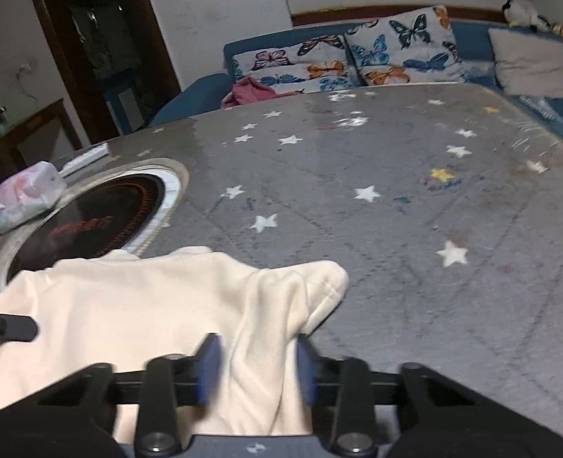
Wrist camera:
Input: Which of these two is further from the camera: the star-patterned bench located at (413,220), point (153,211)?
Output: Point (153,211), it's more distant.
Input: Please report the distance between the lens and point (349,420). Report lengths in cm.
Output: 6.0 centimetres, roughly.
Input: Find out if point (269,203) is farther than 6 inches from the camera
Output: yes
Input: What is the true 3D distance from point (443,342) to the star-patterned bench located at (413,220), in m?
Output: Approximately 0.103 metres.
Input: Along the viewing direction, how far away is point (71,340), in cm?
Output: About 15.9 centimetres from the camera.
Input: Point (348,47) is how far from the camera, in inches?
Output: Approximately 61.8 inches.
